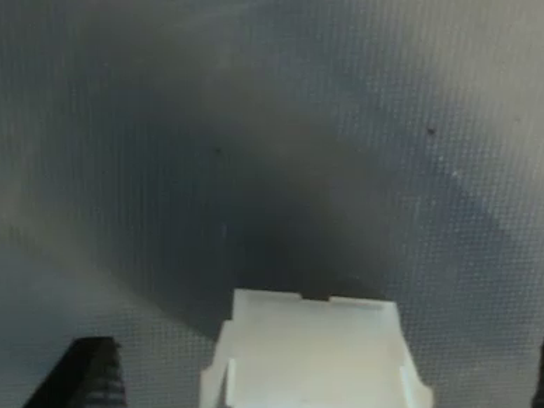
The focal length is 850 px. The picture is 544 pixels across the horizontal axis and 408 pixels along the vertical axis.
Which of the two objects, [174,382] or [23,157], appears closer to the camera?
[23,157]

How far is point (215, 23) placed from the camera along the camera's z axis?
10.6 cm

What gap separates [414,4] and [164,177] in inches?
1.61

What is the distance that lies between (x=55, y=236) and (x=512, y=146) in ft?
0.213

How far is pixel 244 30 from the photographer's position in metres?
0.107

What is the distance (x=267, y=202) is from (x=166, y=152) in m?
0.016

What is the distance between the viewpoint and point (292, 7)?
10.5 centimetres

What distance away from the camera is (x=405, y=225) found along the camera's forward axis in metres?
0.121

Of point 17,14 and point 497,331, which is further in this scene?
point 497,331

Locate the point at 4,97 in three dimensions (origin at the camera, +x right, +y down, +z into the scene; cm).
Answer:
(-3.5, -1.4, 11.2)

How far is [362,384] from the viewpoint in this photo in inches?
4.41

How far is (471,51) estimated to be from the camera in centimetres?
10.8

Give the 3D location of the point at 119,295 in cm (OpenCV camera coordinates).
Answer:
(-2.2, 1.3, 12.8)

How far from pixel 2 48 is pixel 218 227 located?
0.123 feet

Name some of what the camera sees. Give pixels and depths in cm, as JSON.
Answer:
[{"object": "white terminal", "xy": [317, 387], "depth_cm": 11.1}]

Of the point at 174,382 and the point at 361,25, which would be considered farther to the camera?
the point at 174,382

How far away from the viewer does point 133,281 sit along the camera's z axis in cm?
12.6

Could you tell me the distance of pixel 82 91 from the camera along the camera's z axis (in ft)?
0.365
